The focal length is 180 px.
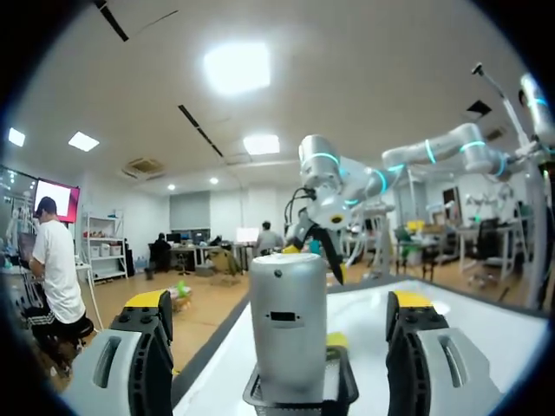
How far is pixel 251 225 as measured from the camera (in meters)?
4.96

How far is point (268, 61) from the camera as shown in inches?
53.94

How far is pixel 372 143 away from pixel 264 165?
95.26 inches

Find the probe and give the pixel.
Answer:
(287, 321)

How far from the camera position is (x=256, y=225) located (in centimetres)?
495.0

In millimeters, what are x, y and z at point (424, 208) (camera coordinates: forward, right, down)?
(3864, 3832, -164)

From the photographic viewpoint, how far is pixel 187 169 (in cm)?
381.5

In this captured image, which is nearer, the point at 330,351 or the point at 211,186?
the point at 330,351

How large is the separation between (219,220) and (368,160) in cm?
430.2

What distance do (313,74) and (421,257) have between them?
12.728 ft

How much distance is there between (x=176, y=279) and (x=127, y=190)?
275.9cm

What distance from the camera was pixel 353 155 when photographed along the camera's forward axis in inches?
149.07

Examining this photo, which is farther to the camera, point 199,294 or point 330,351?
point 199,294

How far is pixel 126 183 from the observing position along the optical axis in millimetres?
3570

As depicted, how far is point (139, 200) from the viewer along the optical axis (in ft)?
13.36

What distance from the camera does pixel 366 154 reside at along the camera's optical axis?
3700 millimetres

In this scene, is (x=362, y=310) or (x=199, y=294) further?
(x=199, y=294)

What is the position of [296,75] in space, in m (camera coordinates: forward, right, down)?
(1.601, 0.155, -1.531)
